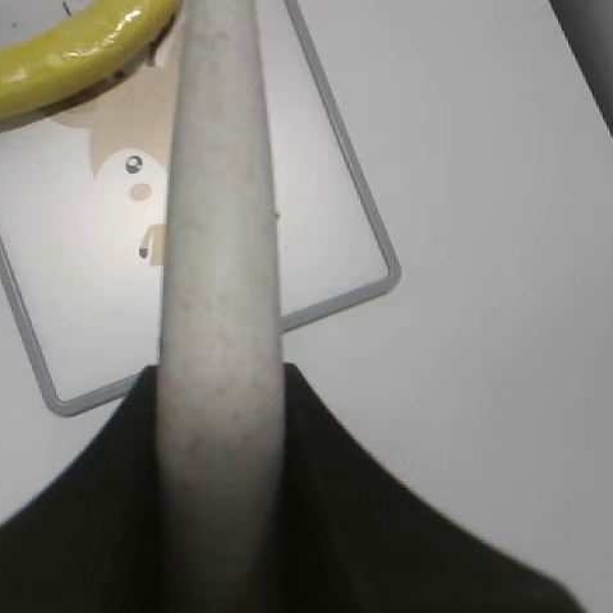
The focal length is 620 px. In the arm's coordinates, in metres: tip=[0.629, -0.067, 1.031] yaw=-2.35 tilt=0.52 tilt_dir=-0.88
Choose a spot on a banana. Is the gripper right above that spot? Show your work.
Banana: at (23, 77)
Going straight down, the gripper lands at: (222, 414)
Error right in the image ≈ -0.092 m
Error up in the image ≈ 0.160 m
Image right, in the arm's axes = (cos(yaw), sin(yaw)) = (cos(-2.35), sin(-2.35)) = (-0.703, -0.711)
Image up, in the arm's axes = (-sin(yaw), cos(yaw)) = (0.711, -0.703)
Move = error right · image right + error up · image up = -0.092 · (-0.703, -0.711) + 0.160 · (0.711, -0.703) = (0.178, -0.047) m
Goal = tip + move = (0.629, -0.067) + (0.178, -0.047) = (0.807, -0.114) m
Distance to move = √(0.178² + (-0.047)²) = 0.184 m
Lined up (within 0.02 m)? 0.184 ≥ 0.02, so no
